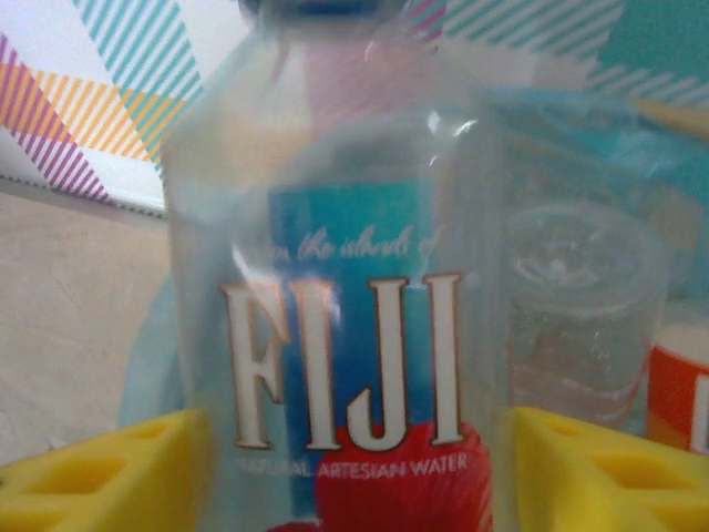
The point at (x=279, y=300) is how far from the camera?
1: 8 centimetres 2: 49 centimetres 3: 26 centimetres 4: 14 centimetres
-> 1
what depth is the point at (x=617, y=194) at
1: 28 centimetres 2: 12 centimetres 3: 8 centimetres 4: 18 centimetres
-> 4
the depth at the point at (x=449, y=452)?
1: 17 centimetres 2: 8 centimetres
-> 2
